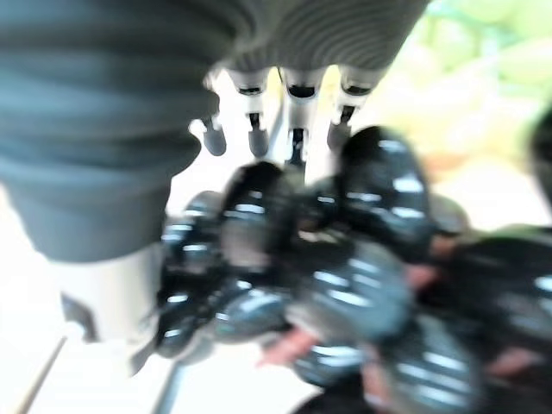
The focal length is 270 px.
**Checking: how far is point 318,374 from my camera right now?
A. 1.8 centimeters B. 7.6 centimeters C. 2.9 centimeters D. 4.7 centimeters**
B

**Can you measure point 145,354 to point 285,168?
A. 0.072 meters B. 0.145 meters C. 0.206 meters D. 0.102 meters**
A

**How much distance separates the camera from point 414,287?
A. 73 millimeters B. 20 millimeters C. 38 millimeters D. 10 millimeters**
A

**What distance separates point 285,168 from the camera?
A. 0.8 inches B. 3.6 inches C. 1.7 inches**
B

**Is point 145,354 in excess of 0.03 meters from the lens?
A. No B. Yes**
B

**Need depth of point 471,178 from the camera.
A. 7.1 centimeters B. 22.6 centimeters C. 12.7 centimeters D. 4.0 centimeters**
C

